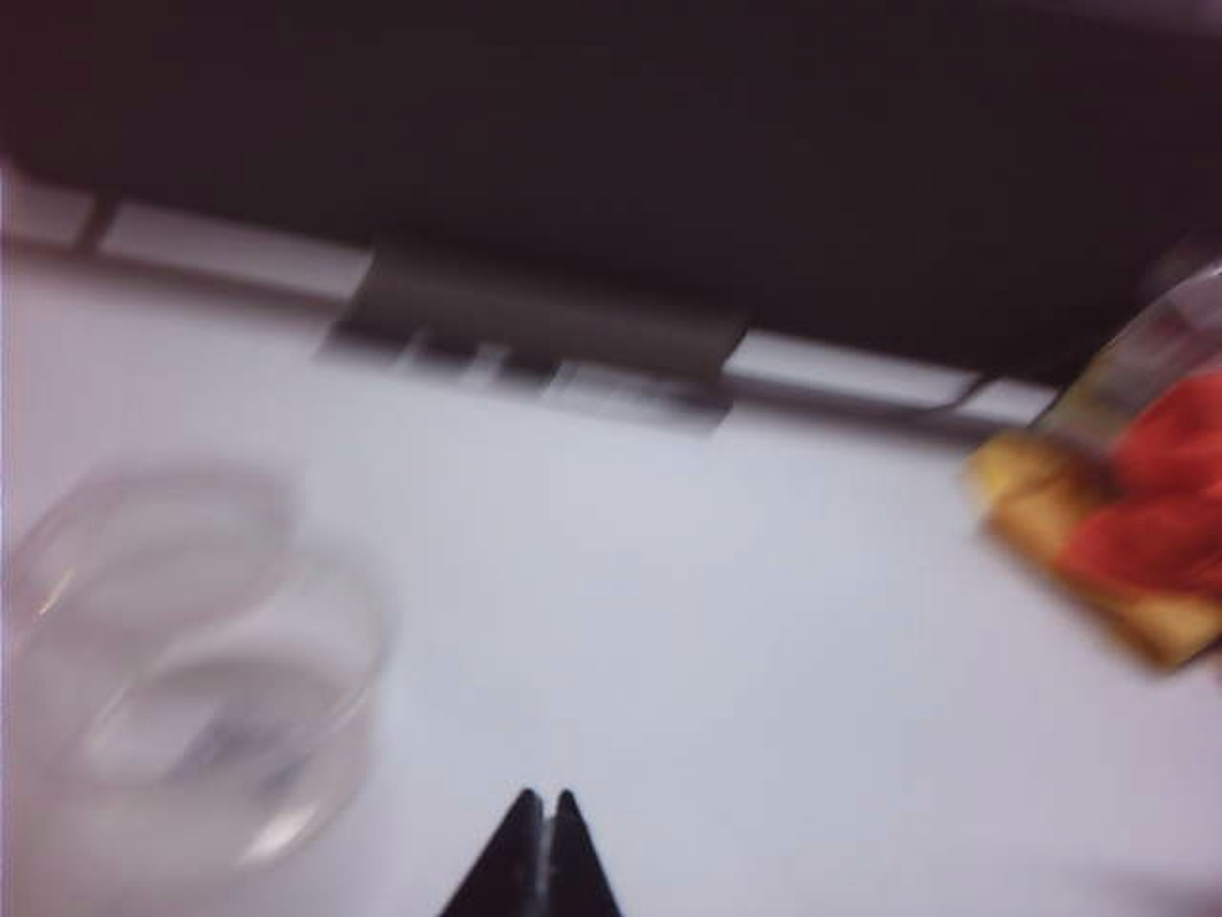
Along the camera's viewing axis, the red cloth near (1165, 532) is 61.8cm out.
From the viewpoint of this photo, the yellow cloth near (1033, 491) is 69.5cm away.
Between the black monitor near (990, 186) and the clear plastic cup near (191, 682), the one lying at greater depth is the black monitor.
